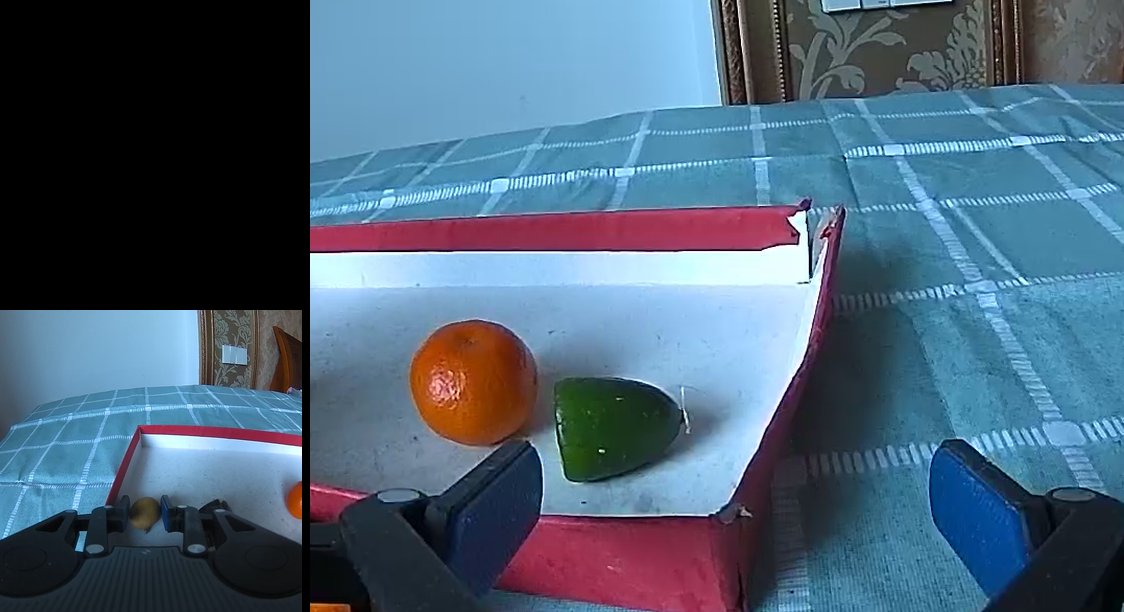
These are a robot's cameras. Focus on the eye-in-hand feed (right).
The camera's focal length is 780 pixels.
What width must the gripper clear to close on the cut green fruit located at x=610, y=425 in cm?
4.0 cm

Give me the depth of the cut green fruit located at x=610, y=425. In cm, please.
22.5 cm

